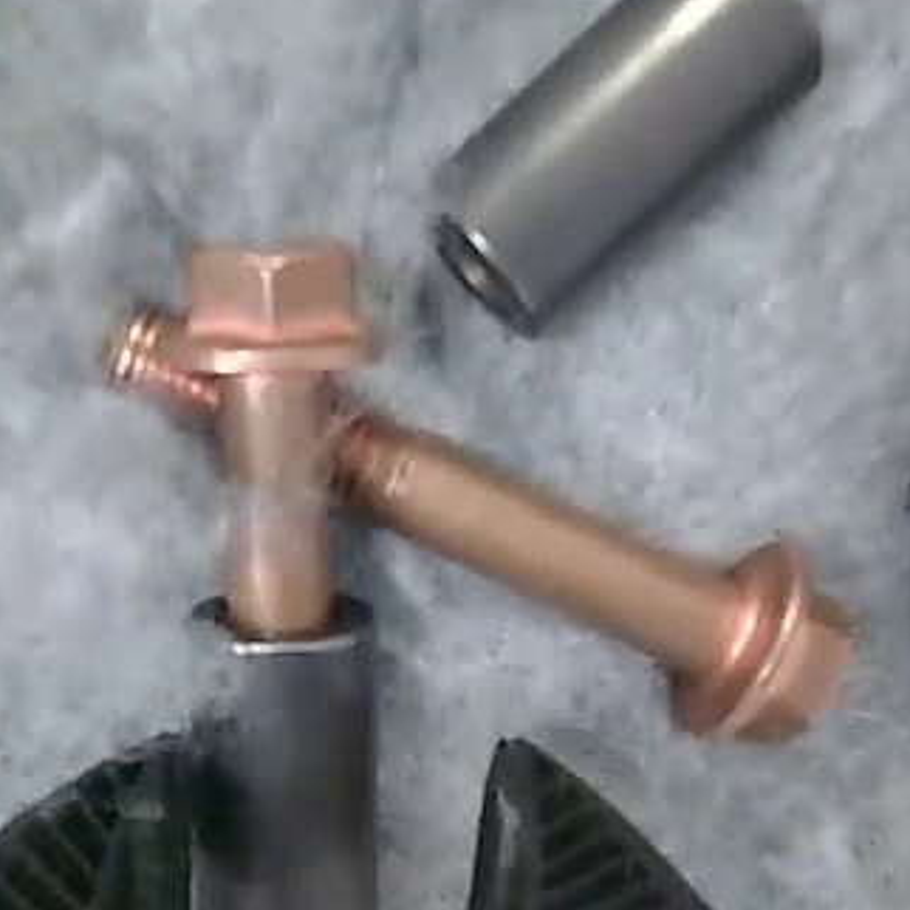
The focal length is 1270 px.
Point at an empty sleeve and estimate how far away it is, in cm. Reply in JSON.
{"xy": [623, 120], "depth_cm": 11.6}
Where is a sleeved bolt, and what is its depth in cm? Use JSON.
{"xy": [289, 860], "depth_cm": 12.3}
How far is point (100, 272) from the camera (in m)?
0.125
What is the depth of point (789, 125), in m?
0.127
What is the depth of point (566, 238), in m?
0.118
